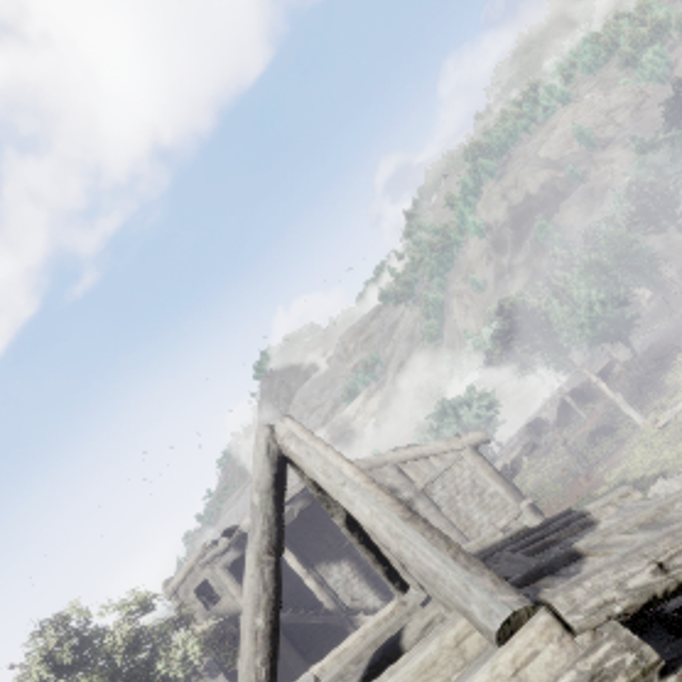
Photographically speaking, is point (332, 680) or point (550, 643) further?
point (332, 680)

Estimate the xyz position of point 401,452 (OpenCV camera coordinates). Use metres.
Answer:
(2.13, 4.38, 30.40)

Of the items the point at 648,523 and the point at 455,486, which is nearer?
the point at 648,523

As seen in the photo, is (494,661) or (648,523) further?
(648,523)

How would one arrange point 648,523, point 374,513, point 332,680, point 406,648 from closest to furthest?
1. point 374,513
2. point 648,523
3. point 406,648
4. point 332,680

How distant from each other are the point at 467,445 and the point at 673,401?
24.9 m

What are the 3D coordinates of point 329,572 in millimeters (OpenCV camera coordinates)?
(-378, 8888, 29415)

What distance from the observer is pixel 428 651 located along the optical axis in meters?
8.22

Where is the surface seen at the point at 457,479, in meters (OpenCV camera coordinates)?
(4.15, 5.33, 30.13)

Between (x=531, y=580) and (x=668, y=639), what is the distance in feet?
21.4

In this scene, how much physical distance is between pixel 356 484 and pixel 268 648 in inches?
86.8

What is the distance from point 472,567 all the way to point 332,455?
289 centimetres

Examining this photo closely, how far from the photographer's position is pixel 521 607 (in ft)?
19.7

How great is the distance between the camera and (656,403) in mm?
54223

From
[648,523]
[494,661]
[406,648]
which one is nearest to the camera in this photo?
[494,661]

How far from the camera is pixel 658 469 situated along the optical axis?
124 ft

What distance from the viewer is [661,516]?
841 cm

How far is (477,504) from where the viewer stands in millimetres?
29851

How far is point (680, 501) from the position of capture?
8.49 meters

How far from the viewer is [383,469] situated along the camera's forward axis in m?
30.3

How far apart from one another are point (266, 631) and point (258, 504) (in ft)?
5.55

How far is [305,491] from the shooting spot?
2809 centimetres

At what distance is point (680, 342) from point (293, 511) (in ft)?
149
